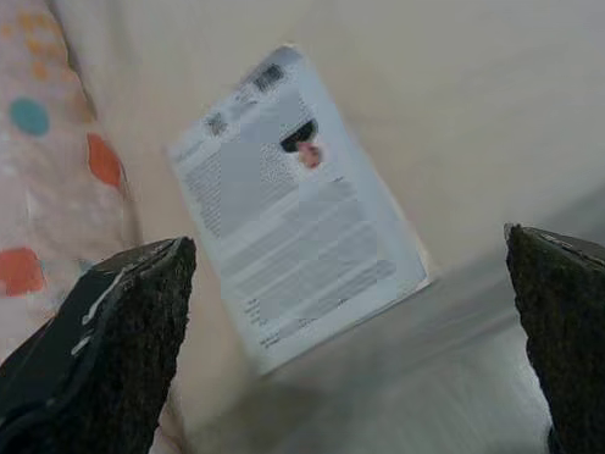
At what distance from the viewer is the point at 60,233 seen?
1.013ft

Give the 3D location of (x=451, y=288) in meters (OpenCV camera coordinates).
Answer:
(0.099, 0.041, 0.329)

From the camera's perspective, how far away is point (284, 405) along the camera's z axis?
359 mm

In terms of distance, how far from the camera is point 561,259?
0.283ft

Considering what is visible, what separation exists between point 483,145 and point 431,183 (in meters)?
0.043

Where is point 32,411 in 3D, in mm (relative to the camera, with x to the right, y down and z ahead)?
(-31, 21, 58)

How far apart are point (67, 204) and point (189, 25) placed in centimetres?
20.0

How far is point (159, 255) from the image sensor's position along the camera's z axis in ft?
0.306

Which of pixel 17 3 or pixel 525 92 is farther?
pixel 17 3

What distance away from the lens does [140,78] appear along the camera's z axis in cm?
42.6

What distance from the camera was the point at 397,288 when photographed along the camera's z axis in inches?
11.60

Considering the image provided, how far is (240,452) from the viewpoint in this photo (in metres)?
0.396

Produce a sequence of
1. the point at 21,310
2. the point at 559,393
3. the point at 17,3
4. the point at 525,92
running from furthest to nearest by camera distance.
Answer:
1. the point at 17,3
2. the point at 525,92
3. the point at 21,310
4. the point at 559,393

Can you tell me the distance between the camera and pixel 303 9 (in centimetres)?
39.2

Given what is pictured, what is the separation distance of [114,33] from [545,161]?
386 millimetres

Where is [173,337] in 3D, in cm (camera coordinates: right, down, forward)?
(-2.5, 2.2, 9.9)

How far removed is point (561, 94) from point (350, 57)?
0.488 feet

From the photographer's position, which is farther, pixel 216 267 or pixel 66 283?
pixel 216 267

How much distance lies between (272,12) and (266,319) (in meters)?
0.248

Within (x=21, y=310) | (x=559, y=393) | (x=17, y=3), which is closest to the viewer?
(x=559, y=393)

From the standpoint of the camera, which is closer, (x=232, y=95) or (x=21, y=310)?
(x=21, y=310)

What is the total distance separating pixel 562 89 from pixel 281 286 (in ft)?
0.744

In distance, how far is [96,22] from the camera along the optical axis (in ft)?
1.514
